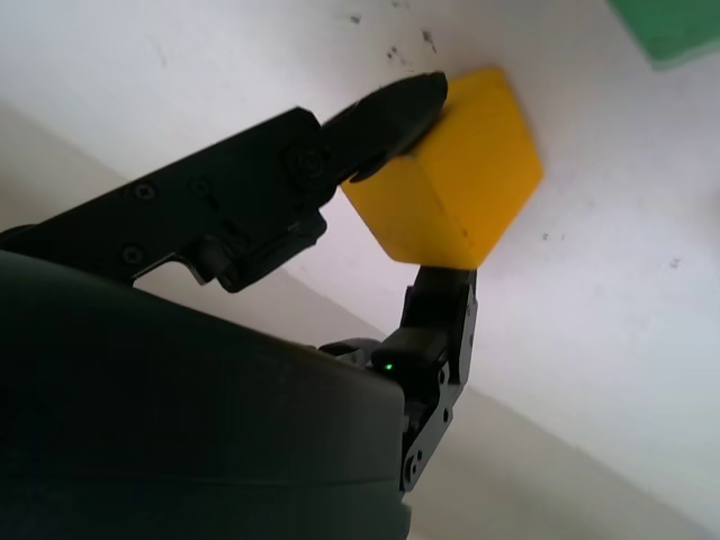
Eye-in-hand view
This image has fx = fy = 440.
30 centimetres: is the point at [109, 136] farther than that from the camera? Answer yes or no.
yes

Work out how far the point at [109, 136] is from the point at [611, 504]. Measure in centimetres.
It comes to 89.7 centimetres.

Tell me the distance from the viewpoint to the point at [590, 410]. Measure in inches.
I'd estimate 18.9 inches.

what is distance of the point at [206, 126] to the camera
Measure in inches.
It's about 13.2 inches away.

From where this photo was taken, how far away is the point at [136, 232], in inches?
2.8 inches.

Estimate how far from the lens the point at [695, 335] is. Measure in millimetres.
Maybe 248 millimetres.

